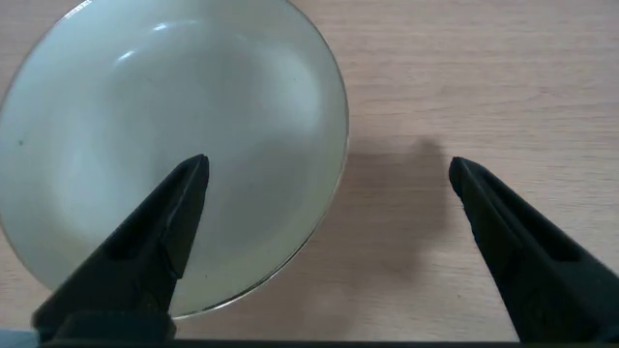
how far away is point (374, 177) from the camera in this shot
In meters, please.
It's roughly 0.139 m from the lens.
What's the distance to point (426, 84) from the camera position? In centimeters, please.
15.1 cm.
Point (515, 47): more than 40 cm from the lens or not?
no
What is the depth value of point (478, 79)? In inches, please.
Approximately 5.9 in.
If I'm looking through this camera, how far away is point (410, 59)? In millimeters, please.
The camera is 155 mm from point (410, 59).
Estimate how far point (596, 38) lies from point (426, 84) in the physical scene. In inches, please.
Roughly 3.5 in in a straight line.
